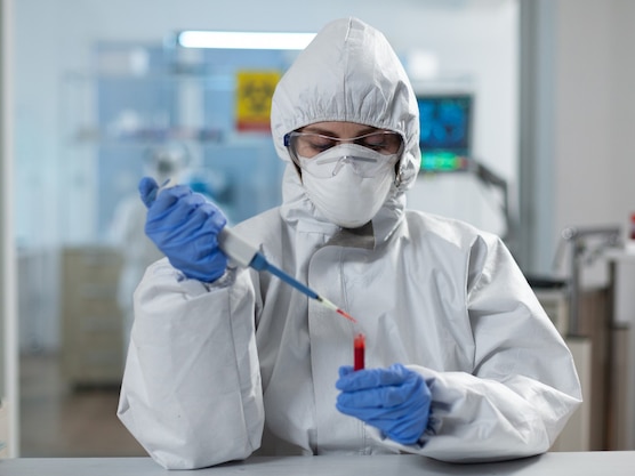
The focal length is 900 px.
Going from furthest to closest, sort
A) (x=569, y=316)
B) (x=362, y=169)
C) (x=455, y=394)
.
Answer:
1. (x=569, y=316)
2. (x=362, y=169)
3. (x=455, y=394)

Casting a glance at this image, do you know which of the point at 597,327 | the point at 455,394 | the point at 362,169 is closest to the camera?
the point at 455,394

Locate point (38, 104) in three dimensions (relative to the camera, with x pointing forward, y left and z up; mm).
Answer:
(6457, 1991, 953)

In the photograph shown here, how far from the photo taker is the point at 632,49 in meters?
3.93

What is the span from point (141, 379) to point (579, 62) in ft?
10.7

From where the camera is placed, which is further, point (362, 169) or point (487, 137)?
point (487, 137)

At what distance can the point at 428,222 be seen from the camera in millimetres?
1435

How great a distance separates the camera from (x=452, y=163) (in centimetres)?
485

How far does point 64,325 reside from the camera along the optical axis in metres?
5.36

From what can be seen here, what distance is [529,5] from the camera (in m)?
4.43

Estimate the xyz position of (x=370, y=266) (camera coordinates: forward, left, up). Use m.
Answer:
(1.36, -0.08, -0.04)

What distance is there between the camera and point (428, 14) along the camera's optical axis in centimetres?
586

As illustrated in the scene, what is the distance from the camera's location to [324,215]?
1.35 metres

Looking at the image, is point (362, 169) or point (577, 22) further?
point (577, 22)

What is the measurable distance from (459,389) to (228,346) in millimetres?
303

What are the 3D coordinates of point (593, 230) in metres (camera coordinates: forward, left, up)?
(3.00, -0.92, 0.03)

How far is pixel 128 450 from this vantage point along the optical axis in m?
3.90

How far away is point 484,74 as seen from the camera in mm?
5882

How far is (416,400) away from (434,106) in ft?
12.9

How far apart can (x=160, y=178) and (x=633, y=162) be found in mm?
2643

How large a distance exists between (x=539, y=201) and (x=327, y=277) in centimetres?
320

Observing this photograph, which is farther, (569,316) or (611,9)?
(611,9)

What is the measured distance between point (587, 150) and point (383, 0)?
85.1 inches
